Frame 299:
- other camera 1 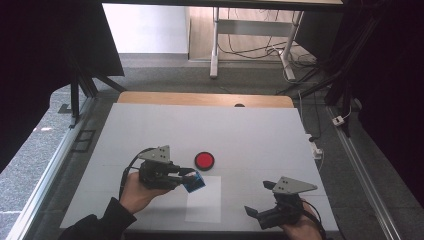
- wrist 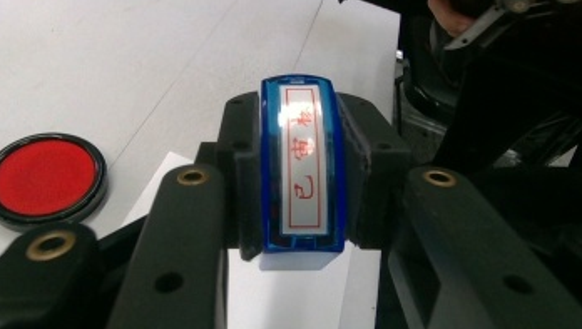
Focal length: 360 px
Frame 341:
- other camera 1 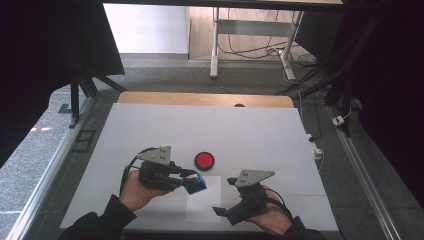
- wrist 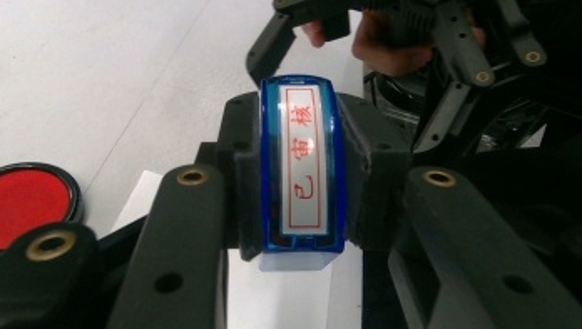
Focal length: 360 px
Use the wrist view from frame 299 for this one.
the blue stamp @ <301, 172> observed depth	9.7 centimeters
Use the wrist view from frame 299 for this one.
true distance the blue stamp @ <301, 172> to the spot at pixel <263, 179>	1.0 centimeters
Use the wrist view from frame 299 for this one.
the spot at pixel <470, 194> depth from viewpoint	7.6 centimeters
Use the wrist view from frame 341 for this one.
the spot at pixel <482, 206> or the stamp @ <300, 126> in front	the spot at pixel <482, 206>
